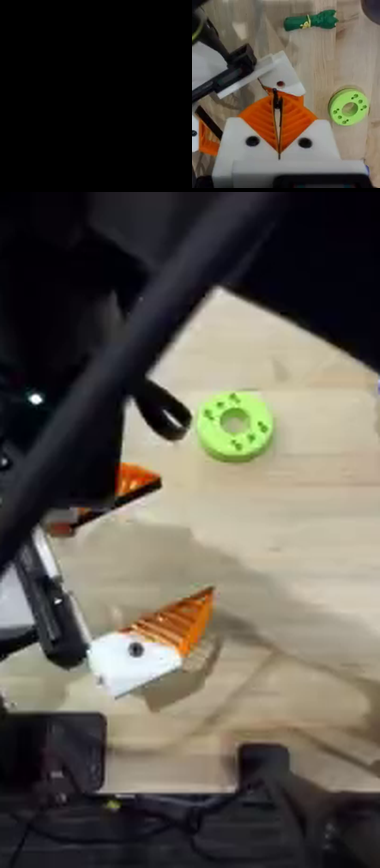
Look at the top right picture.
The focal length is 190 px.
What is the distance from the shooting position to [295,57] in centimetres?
39.9

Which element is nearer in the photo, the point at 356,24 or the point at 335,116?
the point at 356,24

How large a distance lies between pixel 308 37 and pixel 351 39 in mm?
91

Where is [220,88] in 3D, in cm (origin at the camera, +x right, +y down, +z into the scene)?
(-6.9, -0.6, 20.0)

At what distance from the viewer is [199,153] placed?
1.518 ft

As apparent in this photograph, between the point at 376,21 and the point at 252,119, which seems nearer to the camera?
the point at 252,119

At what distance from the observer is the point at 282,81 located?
0.224m

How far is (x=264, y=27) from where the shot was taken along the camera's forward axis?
367 mm

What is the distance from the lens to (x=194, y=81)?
17.9 centimetres

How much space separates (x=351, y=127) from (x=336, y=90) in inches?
4.46

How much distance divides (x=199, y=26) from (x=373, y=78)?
0.427 m

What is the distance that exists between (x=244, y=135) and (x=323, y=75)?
313 millimetres

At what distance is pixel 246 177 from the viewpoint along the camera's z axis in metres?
0.099

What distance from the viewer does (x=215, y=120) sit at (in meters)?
0.432

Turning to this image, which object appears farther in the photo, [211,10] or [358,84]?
[358,84]

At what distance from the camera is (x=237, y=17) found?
0.352m

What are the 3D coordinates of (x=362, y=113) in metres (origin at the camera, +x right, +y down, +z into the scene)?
(0.177, 0.044, 0.453)

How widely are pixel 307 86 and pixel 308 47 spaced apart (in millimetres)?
85

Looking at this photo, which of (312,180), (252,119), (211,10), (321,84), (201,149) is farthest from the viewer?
(321,84)

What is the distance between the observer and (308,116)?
0.550 feet

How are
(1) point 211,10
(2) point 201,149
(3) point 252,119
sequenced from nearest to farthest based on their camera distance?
(3) point 252,119 < (2) point 201,149 < (1) point 211,10

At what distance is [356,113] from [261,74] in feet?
1.044

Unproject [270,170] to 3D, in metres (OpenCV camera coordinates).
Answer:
(-0.008, 0.040, 0.099)
